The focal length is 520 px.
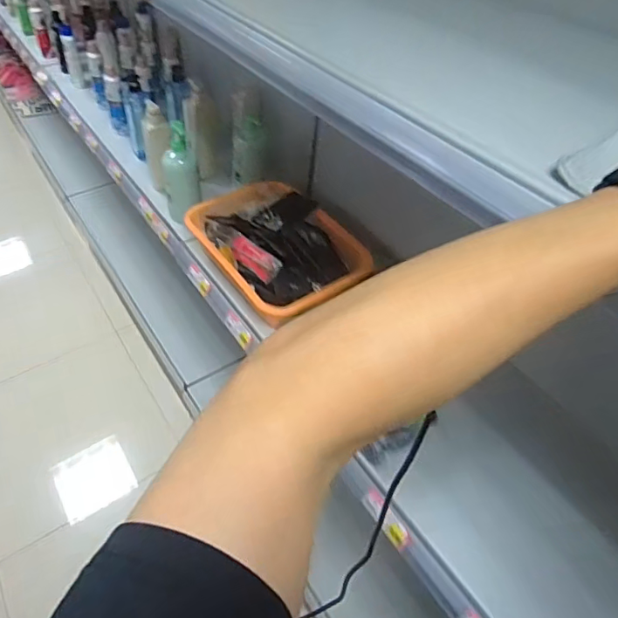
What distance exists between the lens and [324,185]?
4.399ft

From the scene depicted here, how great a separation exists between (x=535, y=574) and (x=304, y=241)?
68.8cm

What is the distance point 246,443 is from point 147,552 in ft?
0.18

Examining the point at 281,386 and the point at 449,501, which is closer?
the point at 281,386

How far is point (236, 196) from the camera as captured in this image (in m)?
1.23

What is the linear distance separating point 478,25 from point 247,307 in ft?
2.10

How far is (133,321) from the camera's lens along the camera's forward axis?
1.89 meters

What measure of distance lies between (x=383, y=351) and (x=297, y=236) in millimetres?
910

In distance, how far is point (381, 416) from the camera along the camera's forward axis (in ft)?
0.79

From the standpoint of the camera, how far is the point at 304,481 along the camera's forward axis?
0.23 m

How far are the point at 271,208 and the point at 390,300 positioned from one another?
0.99 m

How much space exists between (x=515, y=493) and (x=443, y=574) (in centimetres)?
17.9

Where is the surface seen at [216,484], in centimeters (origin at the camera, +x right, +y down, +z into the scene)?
(-4.0, 7.2, 21.9)

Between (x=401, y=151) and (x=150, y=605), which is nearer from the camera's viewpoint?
(x=150, y=605)

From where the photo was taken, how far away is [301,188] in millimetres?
1370

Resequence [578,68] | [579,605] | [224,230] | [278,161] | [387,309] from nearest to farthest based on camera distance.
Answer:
1. [387,309]
2. [578,68]
3. [579,605]
4. [224,230]
5. [278,161]

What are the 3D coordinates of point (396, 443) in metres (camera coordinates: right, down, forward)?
(0.129, 0.208, 0.858)

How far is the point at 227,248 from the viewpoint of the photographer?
1.13m

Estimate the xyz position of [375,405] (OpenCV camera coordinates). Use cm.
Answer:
(2.7, 4.2, 23.9)

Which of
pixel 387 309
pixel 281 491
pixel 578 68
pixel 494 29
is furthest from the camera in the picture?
pixel 494 29

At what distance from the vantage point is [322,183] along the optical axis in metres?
1.34

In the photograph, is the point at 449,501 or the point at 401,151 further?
the point at 449,501

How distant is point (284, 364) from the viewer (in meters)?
0.24
